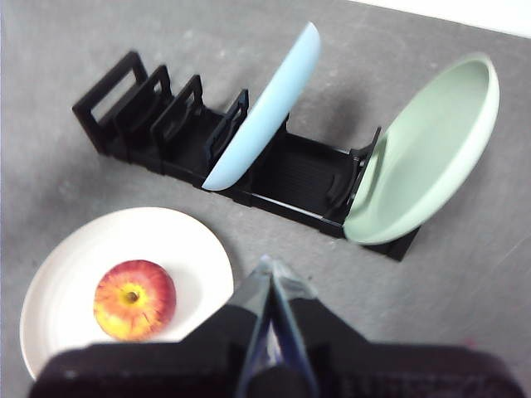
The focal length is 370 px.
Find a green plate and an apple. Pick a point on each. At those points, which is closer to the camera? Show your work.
Green plate: pixel (426, 153), depth ~ 36.8 cm
Apple: pixel (135, 300), depth ~ 32.1 cm
Comparison: 32.1 < 36.8
Answer: apple
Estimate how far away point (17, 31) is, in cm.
64.8
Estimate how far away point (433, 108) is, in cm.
39.1
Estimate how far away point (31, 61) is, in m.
0.600
